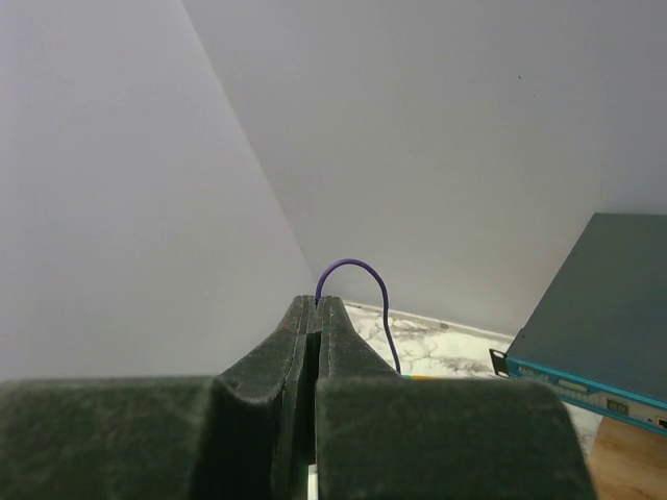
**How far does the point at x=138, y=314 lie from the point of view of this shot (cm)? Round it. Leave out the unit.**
74

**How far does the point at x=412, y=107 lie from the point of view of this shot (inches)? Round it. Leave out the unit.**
25

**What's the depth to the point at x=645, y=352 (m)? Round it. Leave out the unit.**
0.37

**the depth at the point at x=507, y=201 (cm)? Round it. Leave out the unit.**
63

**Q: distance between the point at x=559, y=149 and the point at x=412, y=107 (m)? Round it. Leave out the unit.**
0.22

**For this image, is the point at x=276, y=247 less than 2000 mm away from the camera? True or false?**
true

